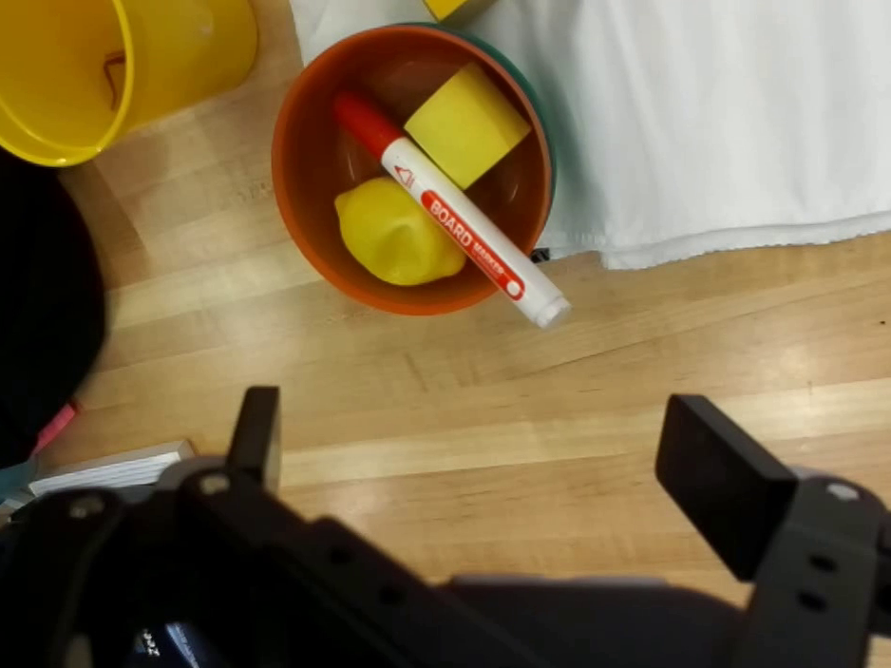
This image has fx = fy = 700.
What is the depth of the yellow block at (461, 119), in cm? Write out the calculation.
Real span ≈ 3.6 cm
Opposite edges: (436, 91), (498, 161)
Apparent span = √((498 − 436)² + (161 − 91)²) = 94 px
Distance from the camera = focal length × real span / apparent span = 700 × 3.6 / 94 = 26.8 cm
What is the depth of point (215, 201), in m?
0.394
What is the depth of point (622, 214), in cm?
29.9
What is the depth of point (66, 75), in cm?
31.0
